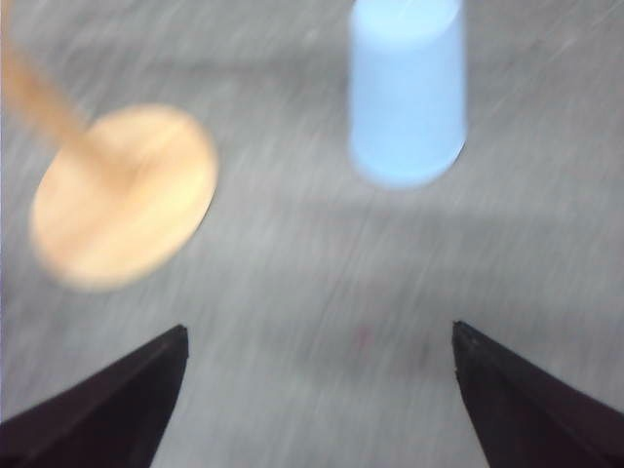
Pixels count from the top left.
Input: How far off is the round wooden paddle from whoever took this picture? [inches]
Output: Approximately 13.2 in.
